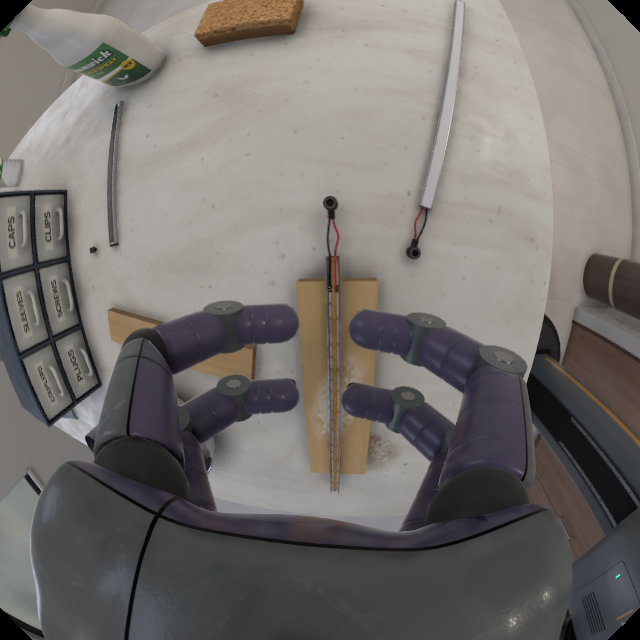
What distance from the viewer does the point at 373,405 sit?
128mm

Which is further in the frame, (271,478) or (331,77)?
(271,478)

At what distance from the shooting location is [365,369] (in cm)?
23.6

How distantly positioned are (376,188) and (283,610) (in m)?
0.241

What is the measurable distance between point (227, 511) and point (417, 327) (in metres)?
2.529

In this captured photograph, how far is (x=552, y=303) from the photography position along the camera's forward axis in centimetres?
92.6

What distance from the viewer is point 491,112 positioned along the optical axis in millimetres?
156

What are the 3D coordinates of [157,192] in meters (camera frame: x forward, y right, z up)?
(0.220, -0.177, 0.139)

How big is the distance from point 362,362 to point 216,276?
6.49 inches

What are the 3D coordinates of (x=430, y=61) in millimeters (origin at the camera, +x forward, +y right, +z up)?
(146, 109, 254)

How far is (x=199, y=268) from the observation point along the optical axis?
242 millimetres

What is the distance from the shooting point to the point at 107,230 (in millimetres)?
239

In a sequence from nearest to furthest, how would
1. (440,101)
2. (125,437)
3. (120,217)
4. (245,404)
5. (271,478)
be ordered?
1. (125,437)
2. (245,404)
3. (440,101)
4. (120,217)
5. (271,478)

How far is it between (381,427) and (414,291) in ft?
0.527

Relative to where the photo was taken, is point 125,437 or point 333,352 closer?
point 125,437

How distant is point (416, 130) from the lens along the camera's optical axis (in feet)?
0.582

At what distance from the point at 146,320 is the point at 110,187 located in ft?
0.592

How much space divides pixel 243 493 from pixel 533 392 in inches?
38.68

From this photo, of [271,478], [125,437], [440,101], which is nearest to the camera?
[125,437]

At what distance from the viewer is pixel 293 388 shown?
13.7 cm

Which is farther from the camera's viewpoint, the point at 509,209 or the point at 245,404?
the point at 509,209

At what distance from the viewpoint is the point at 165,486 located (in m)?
0.036

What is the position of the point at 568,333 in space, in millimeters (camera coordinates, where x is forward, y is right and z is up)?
(954, 1360, -74)
